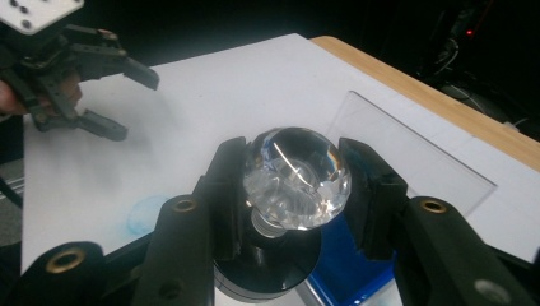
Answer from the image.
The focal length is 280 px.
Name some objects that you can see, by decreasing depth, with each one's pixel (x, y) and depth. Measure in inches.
clear acrylic sheet: [427, 168], 8.5 in
black round base: [265, 269], 4.9 in

